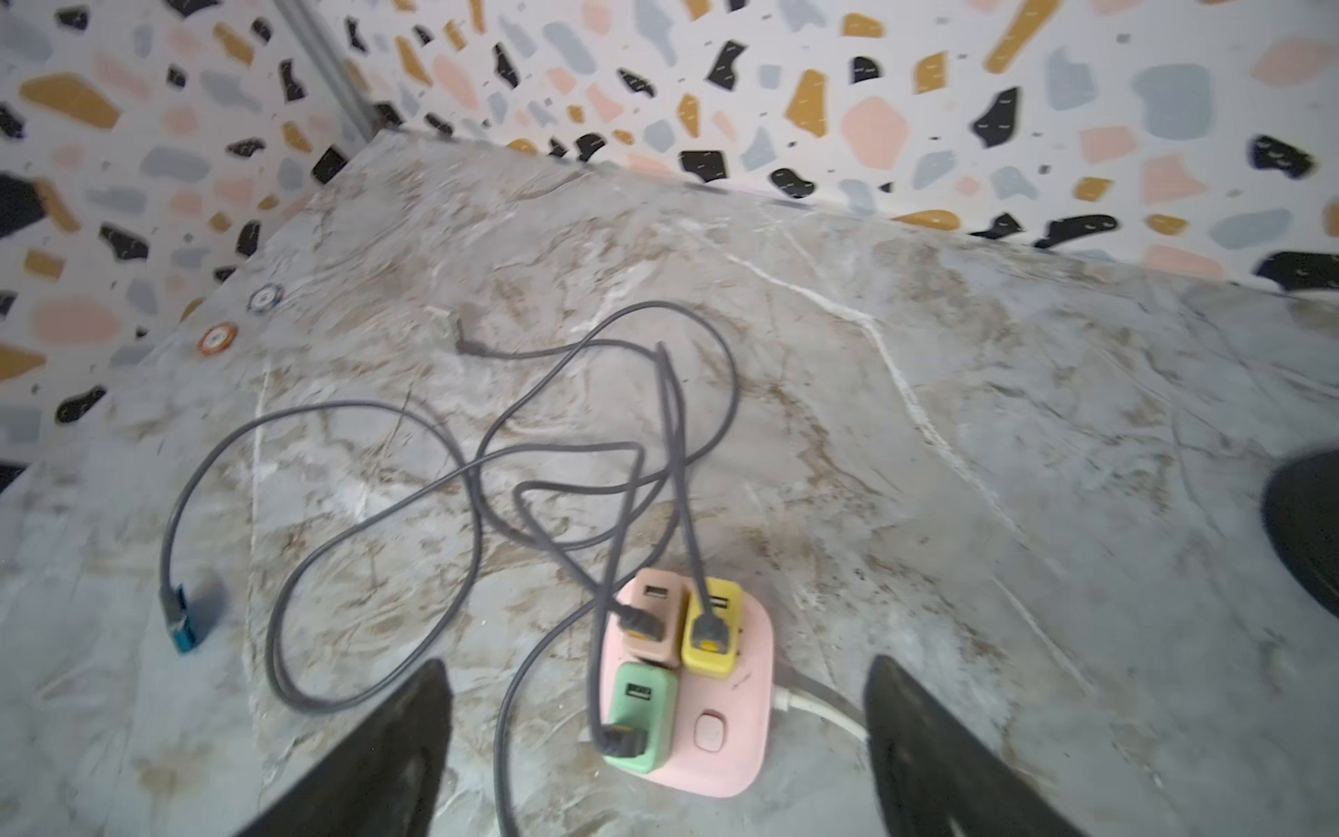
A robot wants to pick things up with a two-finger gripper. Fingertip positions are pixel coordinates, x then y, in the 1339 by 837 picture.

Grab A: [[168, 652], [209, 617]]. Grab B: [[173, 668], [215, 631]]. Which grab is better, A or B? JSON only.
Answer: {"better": "A", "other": "misses"}

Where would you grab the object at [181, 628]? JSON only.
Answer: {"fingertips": [[164, 628], [206, 581]]}

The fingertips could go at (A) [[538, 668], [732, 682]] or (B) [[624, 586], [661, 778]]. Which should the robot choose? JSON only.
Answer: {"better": "B", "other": "misses"}

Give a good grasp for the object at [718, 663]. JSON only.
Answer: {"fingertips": [[644, 545], [676, 783]]}

